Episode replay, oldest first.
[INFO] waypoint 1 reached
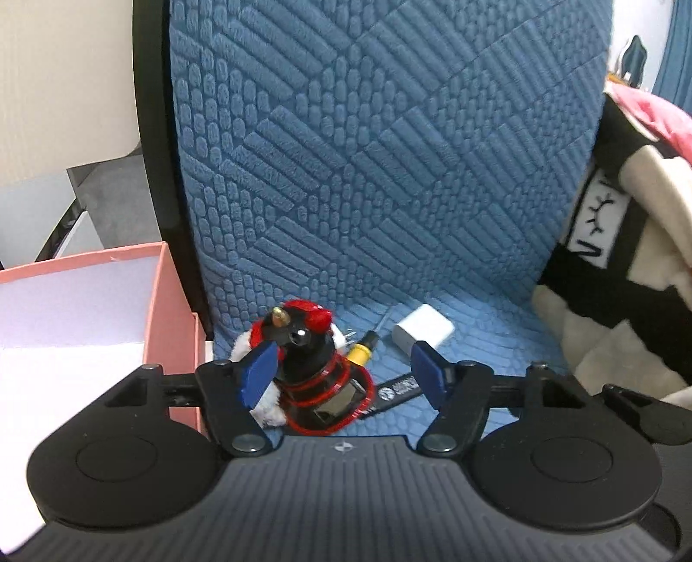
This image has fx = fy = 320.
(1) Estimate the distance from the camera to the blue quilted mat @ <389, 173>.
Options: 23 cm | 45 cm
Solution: 23 cm
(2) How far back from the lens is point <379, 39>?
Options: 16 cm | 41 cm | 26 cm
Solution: 16 cm
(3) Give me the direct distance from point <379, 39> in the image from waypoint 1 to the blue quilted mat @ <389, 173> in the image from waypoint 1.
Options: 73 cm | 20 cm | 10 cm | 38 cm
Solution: 10 cm
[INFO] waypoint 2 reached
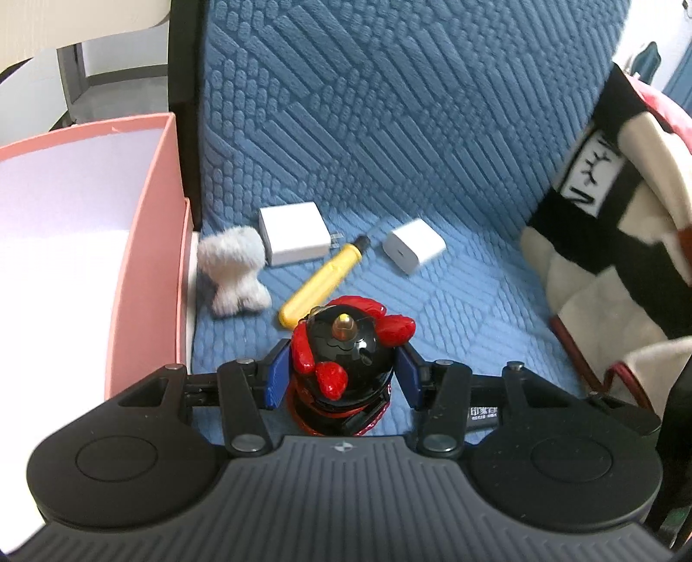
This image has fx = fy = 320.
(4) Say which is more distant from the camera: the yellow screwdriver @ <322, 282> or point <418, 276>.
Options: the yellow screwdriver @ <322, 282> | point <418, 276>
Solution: point <418, 276>
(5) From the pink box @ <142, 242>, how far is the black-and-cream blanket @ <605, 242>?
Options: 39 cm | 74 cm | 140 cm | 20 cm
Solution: 39 cm
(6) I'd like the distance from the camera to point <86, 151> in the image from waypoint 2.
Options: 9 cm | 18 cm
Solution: 18 cm
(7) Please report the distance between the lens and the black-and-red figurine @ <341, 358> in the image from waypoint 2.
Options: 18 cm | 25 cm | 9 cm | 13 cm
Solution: 13 cm
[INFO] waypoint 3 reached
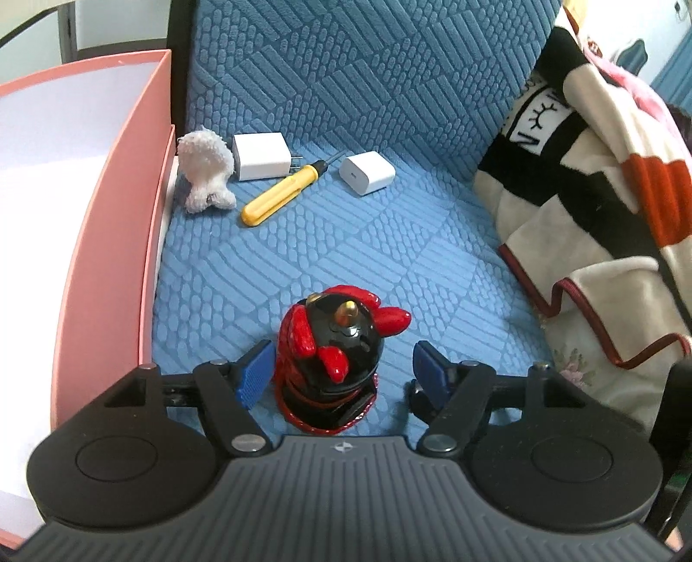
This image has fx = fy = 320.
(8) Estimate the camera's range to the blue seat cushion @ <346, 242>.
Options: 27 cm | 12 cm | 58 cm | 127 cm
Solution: 27 cm
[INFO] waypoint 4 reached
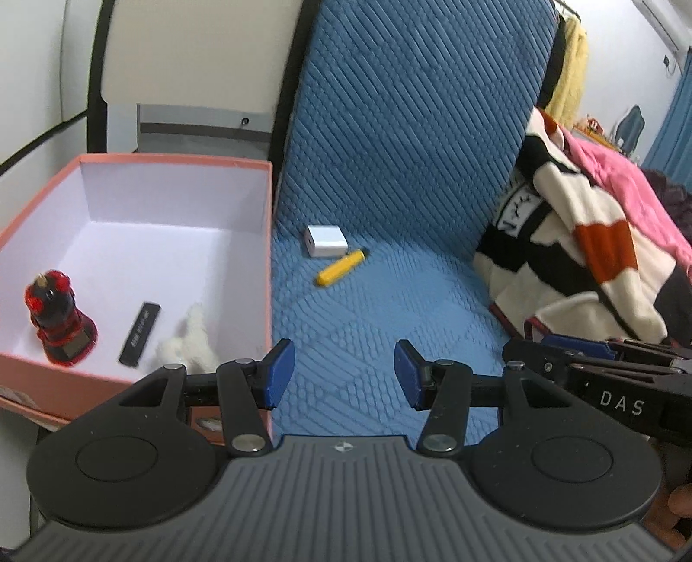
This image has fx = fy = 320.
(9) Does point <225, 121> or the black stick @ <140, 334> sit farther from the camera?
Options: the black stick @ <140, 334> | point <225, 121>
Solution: point <225, 121>
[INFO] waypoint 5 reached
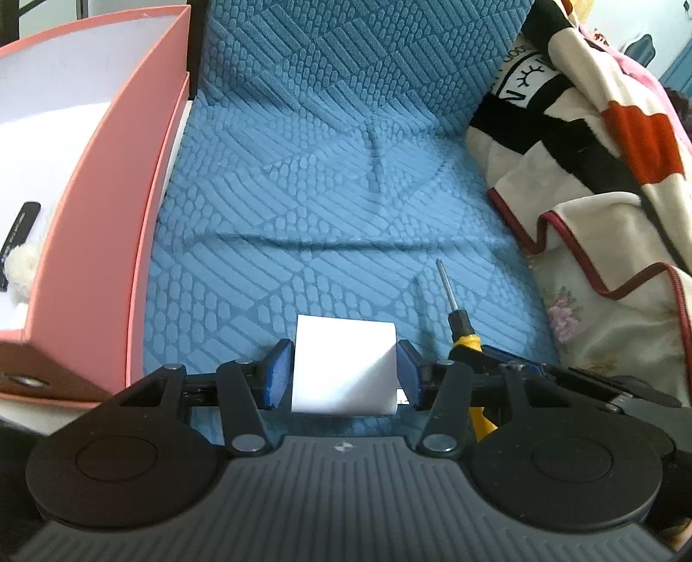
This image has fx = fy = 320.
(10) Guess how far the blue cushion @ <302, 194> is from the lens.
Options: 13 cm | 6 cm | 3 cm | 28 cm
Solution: 28 cm
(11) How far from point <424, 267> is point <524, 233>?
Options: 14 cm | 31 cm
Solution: 14 cm
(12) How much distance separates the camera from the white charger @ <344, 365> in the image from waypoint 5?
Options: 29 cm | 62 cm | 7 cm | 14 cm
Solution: 14 cm
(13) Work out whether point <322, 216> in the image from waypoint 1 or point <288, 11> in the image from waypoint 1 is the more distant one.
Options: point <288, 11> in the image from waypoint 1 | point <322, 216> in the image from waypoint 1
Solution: point <322, 216> in the image from waypoint 1
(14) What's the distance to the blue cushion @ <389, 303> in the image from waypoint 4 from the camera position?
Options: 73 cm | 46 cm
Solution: 46 cm
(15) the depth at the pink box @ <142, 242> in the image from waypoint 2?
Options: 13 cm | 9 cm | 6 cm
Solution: 13 cm
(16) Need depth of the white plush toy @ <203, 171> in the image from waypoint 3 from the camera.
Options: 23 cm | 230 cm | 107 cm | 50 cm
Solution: 23 cm
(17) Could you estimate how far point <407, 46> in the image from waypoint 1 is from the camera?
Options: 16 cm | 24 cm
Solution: 16 cm
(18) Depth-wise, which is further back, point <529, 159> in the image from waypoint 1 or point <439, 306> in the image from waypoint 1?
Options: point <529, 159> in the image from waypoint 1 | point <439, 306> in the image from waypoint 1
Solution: point <439, 306> in the image from waypoint 1
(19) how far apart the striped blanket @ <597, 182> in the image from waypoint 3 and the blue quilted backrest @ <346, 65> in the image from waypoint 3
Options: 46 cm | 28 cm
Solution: 28 cm
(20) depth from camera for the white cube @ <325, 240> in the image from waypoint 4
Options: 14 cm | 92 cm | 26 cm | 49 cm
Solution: 49 cm
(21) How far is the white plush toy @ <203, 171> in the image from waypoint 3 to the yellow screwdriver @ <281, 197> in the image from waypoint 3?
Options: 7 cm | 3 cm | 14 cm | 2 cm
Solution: 7 cm
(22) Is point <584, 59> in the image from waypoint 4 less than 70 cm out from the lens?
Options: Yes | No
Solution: No
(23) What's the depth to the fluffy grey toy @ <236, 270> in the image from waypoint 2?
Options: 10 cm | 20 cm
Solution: 20 cm
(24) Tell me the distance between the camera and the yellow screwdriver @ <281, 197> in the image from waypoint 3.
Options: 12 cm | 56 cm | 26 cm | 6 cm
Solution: 26 cm
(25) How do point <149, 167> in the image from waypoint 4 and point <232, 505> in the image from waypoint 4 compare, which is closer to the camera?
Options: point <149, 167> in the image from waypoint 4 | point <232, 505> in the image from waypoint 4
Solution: point <232, 505> in the image from waypoint 4
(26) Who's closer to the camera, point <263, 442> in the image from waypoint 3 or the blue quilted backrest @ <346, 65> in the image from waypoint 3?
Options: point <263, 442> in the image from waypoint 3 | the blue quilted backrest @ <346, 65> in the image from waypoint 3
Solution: point <263, 442> in the image from waypoint 3
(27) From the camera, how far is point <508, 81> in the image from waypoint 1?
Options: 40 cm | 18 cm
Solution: 18 cm
